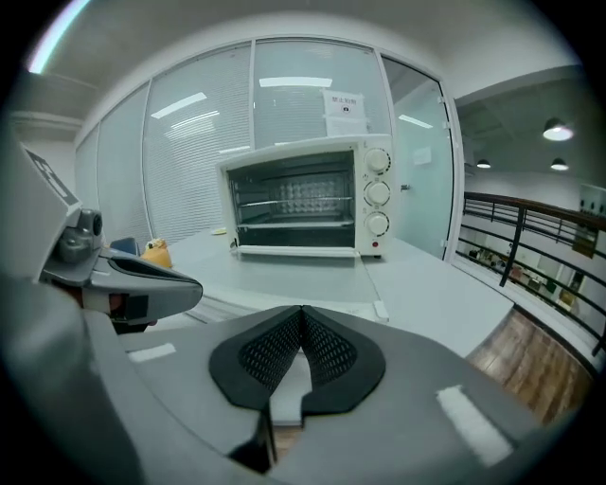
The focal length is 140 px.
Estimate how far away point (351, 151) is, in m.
0.253
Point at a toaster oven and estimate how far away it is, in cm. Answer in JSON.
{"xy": [310, 197], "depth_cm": 51.7}
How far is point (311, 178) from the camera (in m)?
0.499
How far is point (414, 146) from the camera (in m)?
1.014
